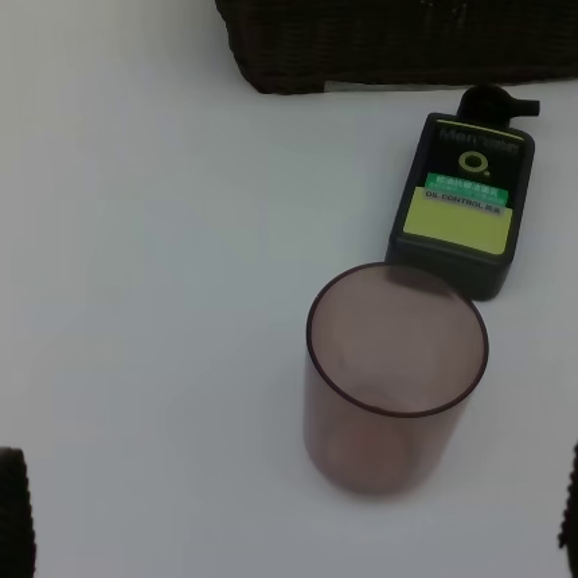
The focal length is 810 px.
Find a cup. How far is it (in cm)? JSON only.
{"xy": [398, 346], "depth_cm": 36.3}
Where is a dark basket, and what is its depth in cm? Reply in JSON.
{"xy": [524, 12], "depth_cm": 48.7}
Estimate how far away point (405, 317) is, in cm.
34.8
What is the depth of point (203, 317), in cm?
43.5
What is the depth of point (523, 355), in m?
0.425
